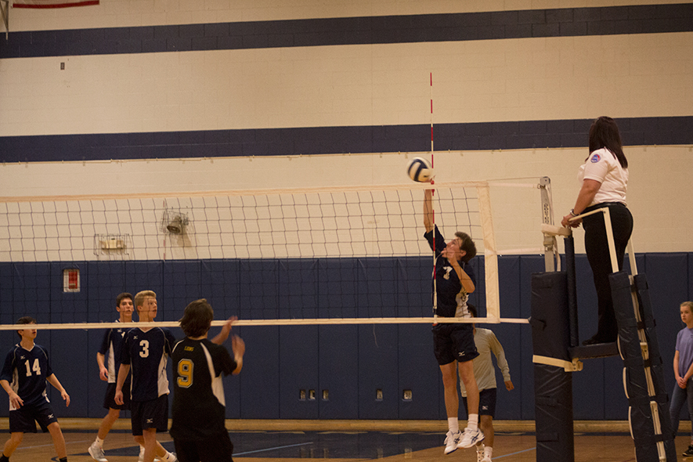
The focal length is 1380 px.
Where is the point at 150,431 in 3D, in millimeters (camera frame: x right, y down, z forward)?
(-1878, 1926, 13210)

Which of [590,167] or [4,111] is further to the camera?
[4,111]

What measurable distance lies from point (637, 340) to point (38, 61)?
1585cm

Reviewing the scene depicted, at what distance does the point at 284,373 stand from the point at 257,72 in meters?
4.83

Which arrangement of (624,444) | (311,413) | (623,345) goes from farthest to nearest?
(311,413), (624,444), (623,345)

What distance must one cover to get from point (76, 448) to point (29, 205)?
5735 millimetres

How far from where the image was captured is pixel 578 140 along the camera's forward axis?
2056cm

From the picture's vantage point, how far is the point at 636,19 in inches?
812

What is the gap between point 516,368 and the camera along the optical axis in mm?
19782

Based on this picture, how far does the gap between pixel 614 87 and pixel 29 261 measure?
9486 mm

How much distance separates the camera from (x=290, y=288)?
20765 millimetres

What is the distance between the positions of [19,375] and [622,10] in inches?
434

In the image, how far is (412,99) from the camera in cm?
2125

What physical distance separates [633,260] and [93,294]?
1277cm

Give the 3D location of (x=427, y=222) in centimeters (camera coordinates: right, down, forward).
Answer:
(76, -8, 1282)

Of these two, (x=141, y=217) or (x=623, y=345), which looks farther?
(x=141, y=217)

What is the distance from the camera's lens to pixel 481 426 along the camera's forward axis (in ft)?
43.0

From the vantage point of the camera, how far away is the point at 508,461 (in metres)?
14.5

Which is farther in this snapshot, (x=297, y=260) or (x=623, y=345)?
(x=297, y=260)

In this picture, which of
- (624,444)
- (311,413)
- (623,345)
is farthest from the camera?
(311,413)

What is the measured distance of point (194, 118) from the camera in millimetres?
21906

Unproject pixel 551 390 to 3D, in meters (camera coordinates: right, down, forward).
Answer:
(1.43, 1.11, 9.63)

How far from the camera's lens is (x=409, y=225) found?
20657 millimetres
